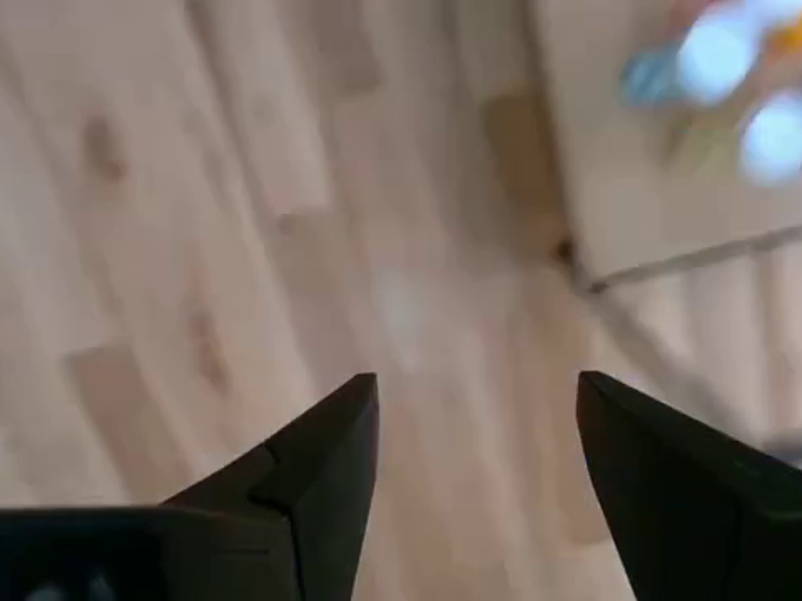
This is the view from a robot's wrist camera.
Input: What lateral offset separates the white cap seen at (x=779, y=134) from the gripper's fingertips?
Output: Right by 11.3 centimeters.
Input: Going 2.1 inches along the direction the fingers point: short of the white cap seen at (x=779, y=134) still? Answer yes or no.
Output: Yes.
